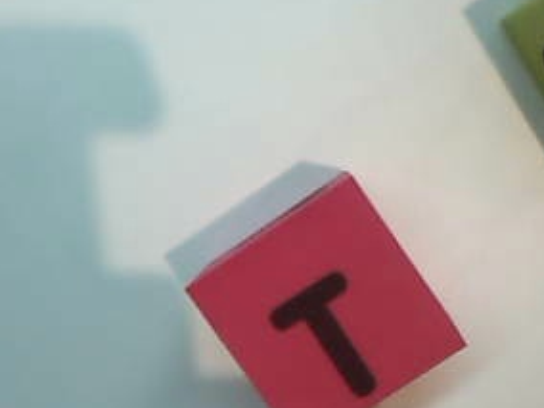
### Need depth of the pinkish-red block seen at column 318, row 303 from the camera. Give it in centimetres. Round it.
21 cm.

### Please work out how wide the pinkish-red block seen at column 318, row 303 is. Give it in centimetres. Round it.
5 cm.

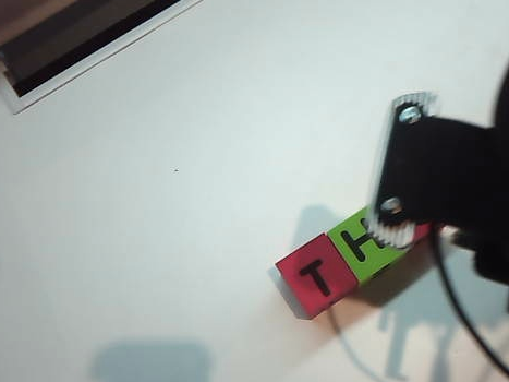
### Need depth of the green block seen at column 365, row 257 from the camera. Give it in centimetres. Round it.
41 cm.

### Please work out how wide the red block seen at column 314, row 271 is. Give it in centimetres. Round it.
5 cm.

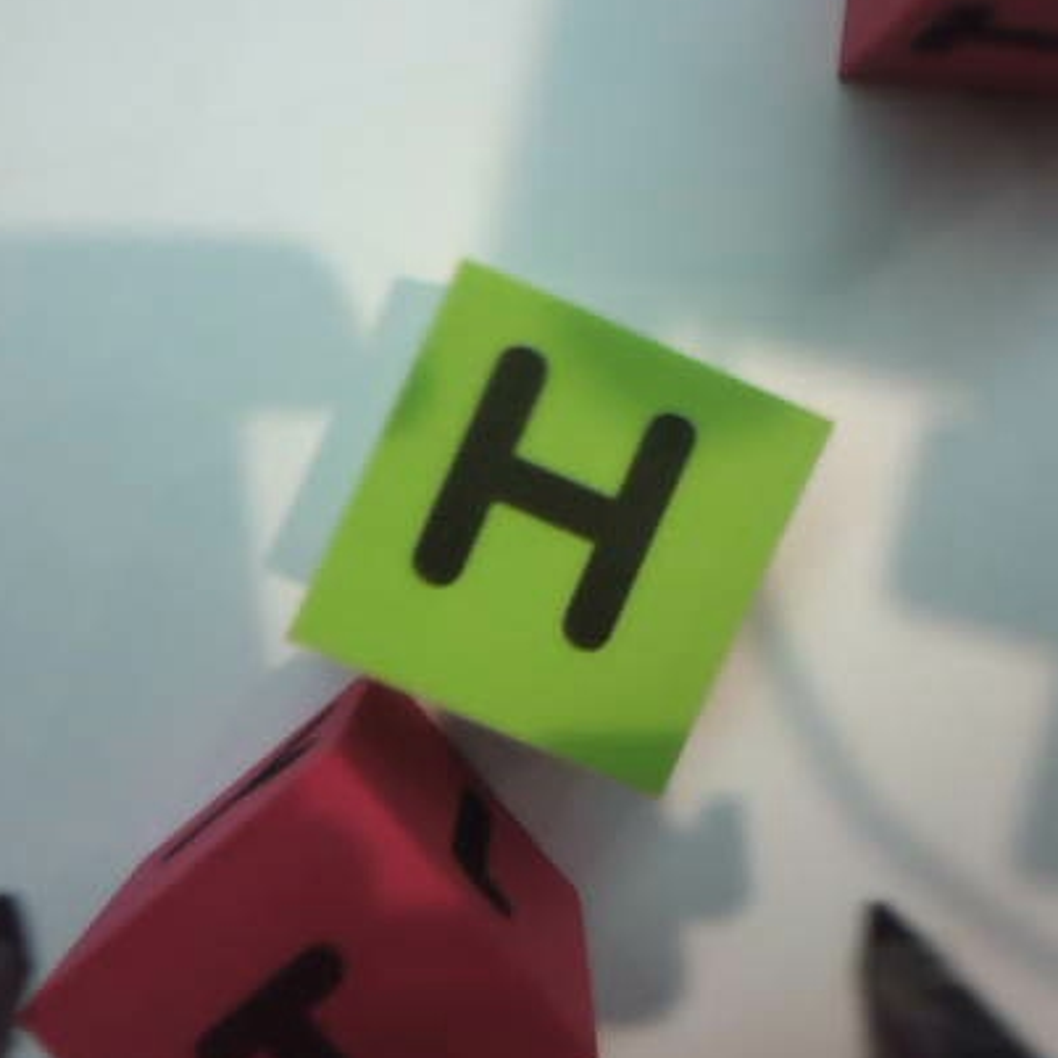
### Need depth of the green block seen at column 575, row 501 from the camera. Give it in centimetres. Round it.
14 cm.

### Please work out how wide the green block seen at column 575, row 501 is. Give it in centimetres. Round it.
5 cm.

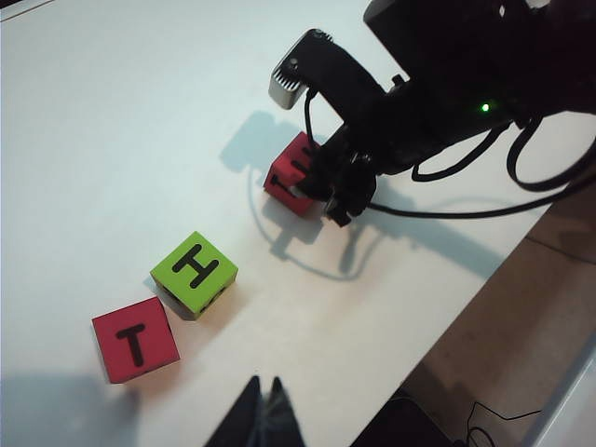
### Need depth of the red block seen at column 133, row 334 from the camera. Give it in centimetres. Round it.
33 cm.

